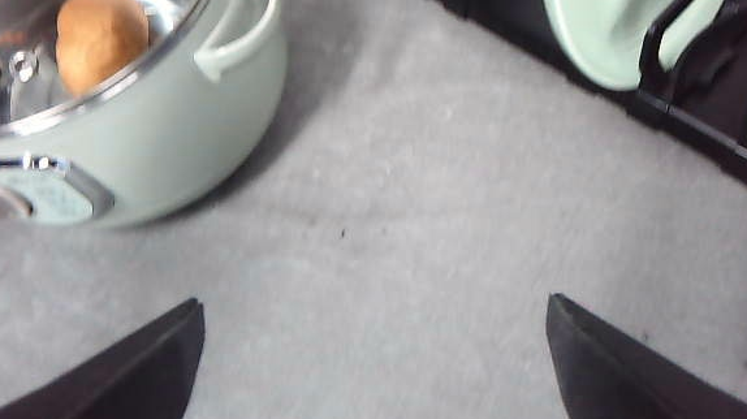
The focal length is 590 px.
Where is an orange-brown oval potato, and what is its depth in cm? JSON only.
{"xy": [102, 26], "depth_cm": 41.0}
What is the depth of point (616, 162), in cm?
39.6
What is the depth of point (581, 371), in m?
0.108
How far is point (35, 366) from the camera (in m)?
0.402
